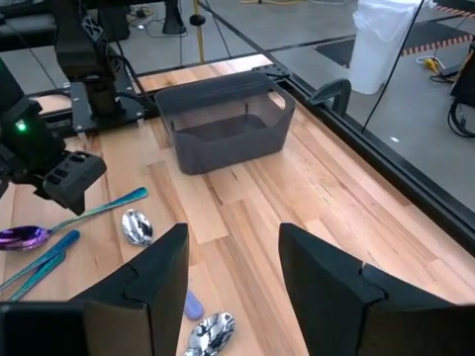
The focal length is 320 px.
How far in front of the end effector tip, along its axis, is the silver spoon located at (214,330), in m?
Approximately 0.140m

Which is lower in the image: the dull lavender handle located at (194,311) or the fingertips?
The dull lavender handle located at (194,311)

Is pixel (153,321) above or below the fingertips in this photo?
Below

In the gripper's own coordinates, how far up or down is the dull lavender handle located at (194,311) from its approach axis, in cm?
Down 19.0cm

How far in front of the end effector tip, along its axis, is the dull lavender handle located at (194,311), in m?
Approximately 0.169m

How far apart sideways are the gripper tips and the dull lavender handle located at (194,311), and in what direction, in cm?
Left 2.6cm

